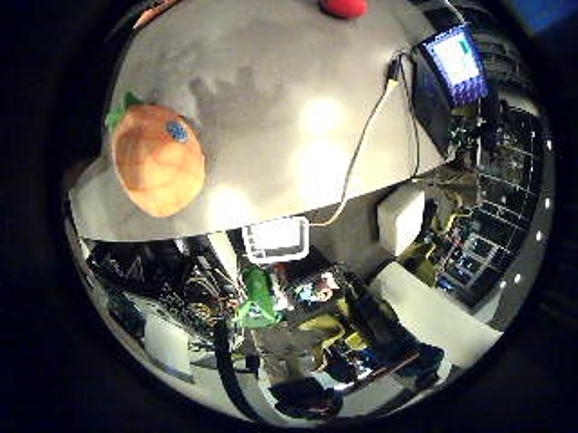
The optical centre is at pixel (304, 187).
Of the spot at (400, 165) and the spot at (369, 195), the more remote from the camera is the spot at (369, 195).
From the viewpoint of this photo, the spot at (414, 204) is 101.7 centimetres away.
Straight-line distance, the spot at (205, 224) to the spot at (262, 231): 69.5 centimetres.
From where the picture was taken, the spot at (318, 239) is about 107.7 centimetres away.
